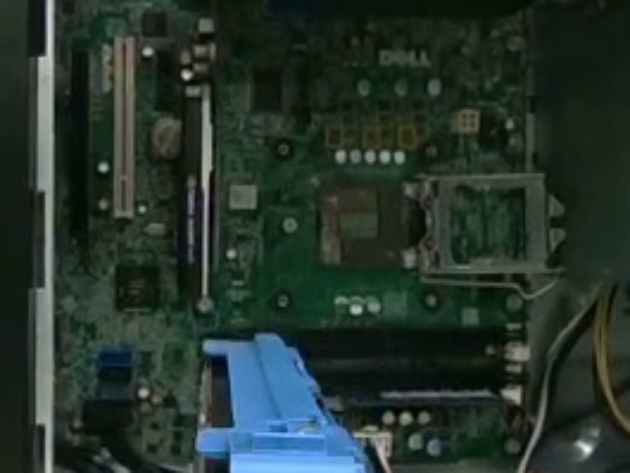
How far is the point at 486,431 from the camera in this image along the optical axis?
1.601 ft

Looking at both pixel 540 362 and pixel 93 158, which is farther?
pixel 540 362

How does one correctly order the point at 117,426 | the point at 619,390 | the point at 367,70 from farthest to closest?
the point at 619,390
the point at 367,70
the point at 117,426

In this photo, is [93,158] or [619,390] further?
[619,390]

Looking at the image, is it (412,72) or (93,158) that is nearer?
(93,158)

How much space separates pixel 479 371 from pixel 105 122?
220 millimetres

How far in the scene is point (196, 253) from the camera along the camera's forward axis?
38.9 centimetres

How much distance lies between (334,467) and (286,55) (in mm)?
355

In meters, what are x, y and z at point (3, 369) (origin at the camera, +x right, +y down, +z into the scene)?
(-0.099, 0.043, 0.293)

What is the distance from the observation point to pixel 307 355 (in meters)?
0.462

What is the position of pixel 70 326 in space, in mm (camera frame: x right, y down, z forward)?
(-119, 44, 448)

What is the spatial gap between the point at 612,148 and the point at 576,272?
64mm

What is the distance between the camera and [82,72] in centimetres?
44.5

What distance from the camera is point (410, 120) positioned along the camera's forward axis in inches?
18.82

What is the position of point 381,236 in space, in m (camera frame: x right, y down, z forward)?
(0.032, 0.000, 0.475)

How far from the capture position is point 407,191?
477mm

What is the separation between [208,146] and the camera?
0.390 m

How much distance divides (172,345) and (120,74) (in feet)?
0.438

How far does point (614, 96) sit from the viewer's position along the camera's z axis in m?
0.418

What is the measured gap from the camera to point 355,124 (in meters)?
0.473

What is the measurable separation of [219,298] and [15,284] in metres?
0.176

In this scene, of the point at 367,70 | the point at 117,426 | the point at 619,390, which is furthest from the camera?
the point at 619,390

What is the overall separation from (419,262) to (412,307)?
2.3 cm
